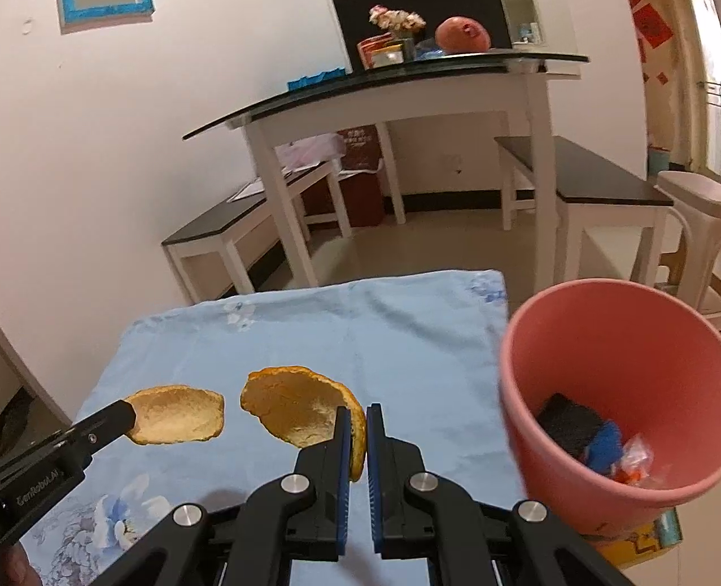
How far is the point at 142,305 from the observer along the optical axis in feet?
3.321

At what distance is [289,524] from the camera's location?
6.5 cm

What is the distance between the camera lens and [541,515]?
5.8 cm

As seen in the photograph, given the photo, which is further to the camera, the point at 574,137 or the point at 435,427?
the point at 574,137

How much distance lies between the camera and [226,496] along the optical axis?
0.719 ft

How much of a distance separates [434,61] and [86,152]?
3.348 ft

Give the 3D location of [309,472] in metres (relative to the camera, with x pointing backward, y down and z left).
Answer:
(-0.084, 0.048, 0.014)

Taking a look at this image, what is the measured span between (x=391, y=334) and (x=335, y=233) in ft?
5.364

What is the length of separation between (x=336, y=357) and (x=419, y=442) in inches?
5.03

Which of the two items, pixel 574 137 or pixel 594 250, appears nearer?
pixel 594 250

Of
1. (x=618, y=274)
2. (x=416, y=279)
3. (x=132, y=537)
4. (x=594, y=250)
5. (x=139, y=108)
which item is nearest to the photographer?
(x=132, y=537)

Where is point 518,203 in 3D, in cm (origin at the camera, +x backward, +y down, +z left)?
(-158.9, -46.5, -78.8)

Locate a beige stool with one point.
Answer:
(701, 227)

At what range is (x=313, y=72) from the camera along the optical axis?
1617 millimetres

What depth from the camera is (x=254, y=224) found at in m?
1.136

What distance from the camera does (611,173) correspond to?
738 millimetres

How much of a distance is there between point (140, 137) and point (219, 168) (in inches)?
17.02

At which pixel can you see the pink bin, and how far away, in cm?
(559, 341), 28.7 cm

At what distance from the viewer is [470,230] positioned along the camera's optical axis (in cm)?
160.4
